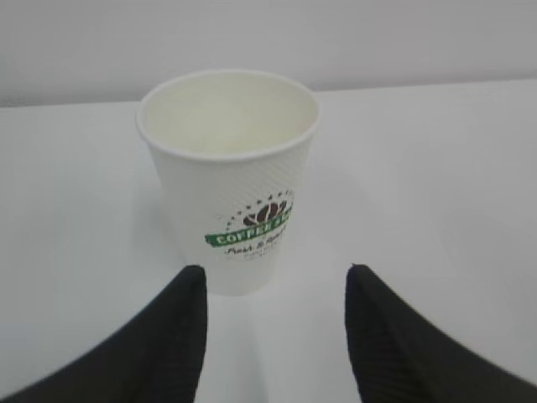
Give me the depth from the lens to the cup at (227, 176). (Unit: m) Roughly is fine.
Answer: I'd say 0.18 m.
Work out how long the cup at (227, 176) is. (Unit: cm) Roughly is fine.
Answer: It measures roughly 11 cm.
